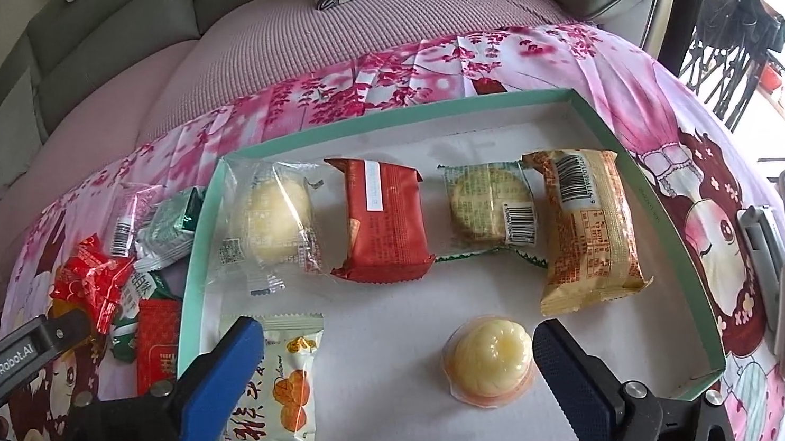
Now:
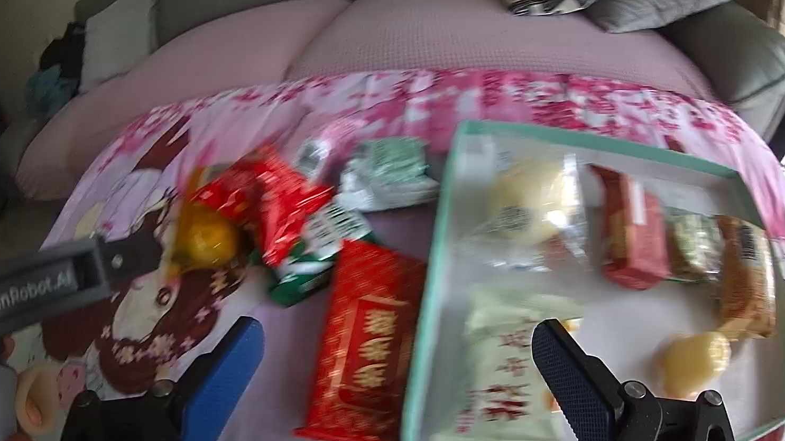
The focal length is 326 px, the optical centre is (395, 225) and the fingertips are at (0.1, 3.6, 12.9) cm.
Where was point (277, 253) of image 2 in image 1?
[105, 324]
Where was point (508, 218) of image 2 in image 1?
[225, 252]
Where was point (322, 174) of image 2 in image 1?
[131, 246]
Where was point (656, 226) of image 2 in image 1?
[405, 204]
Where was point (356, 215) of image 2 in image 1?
[148, 277]
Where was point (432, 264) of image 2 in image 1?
[183, 309]
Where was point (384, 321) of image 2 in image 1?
[170, 362]
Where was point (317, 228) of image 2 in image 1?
[127, 295]
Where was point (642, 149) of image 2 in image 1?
[427, 109]
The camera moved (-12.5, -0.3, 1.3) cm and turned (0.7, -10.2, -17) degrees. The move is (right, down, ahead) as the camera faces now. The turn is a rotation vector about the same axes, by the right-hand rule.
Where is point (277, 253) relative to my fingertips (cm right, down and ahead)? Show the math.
In image 1: (105, 324)
Lens distortion: too large to triangulate
Depth ≈ 18.0 cm
Right of the camera ≈ -6.8 cm
Down from the camera ≈ 1.6 cm
Offset = (right, down, depth) − fingertips = (-6.8, 1.6, 18.0) − (0.1, 3.6, 12.9) = (-6.9, -2.0, 5.1) cm
If I closed now, would that point be between the fingertips? no
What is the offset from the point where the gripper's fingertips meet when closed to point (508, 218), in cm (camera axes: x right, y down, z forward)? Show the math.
In image 1: (225, 252)
Lens distortion: too large to triangulate
Depth ≈ 16.6 cm
Right of the camera ≈ 6.0 cm
Down from the camera ≈ -0.3 cm
Offset = (right, down, depth) − fingertips = (6.0, -0.3, 16.6) − (0.1, 3.6, 12.9) = (5.9, -3.9, 3.7) cm
If I closed now, would that point be between the fingertips? no
